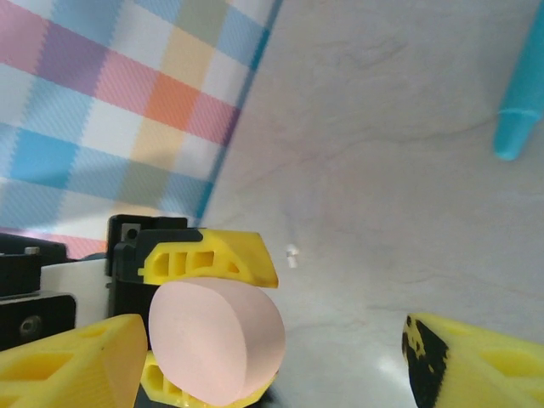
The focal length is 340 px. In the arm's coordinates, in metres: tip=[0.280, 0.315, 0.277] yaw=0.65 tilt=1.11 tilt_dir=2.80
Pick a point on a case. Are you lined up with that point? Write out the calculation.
Case: at (217, 340)
Where the gripper would land, going straight down: (525, 335)
Gap right in the picture: about -0.028 m
Gap up in the picture: about -0.002 m
Picture right, in the arm's axes = (cos(yaw), sin(yaw)) = (cos(0.65), sin(0.65)) = (0.796, 0.605)
Picture up, in the arm's axes = (-sin(yaw), cos(yaw)) = (-0.605, 0.796)
Move = gap right * picture right + gap up * picture up = -0.028 * (0.796, 0.605) + (-0.002) * (-0.605, 0.796) = (-0.021, -0.019) m
Target = tip + move = (0.280, 0.315) + (-0.021, -0.019) = (0.259, 0.296) m
Distance to move = sqrt((-0.021)^2 + (-0.019)^2) = 0.028 m
Lined up (within 0.02 m)? 0.028 >= 0.02, so no
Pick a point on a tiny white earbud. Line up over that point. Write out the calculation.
Tiny white earbud: at (291, 255)
Where the gripper would land, going straight down: (525, 335)
Gap right in the picture: about -0.249 m
Gap up in the picture: about 0.110 m
Picture right, in the arm's axes = (cos(yaw), sin(yaw)) = (cos(0.65), sin(0.65)) = (0.796, 0.605)
Picture up, in the arm's axes = (-sin(yaw), cos(yaw)) = (-0.605, 0.796)
Move = gap right * picture right + gap up * picture up = -0.249 * (0.796, 0.605) + 0.110 * (-0.605, 0.796) = (-0.265, -0.063) m
Target = tip + move = (0.280, 0.315) + (-0.265, -0.063) = (0.015, 0.252) m
Distance to move = sqrt((-0.265)^2 + (-0.063)^2) = 0.272 m
Lined up before moving (within 0.02 m)? 0.272 >= 0.02, so no
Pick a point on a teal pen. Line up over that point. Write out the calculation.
Teal pen: at (520, 119)
Where the gripper would land, going straight down: (525, 335)
Gap right in the picture: about 0.044 m
Gap up in the picture: about 0.162 m
Picture right, in the arm's axes = (cos(yaw), sin(yaw)) = (cos(0.65), sin(0.65)) = (0.796, 0.605)
Picture up, in the arm's axes = (-sin(yaw), cos(yaw)) = (-0.605, 0.796)
Move = gap right * picture right + gap up * picture up = 0.044 * (0.796, 0.605) + 0.162 * (-0.605, 0.796) = (-0.063, 0.156) m
Target = tip + move = (0.280, 0.315) + (-0.063, 0.156) = (0.217, 0.471) m
Distance to move = sqrt((-0.063)^2 + 0.156^2) = 0.168 m
Lined up before moving (within 0.02 m)? 0.168 >= 0.02, so no
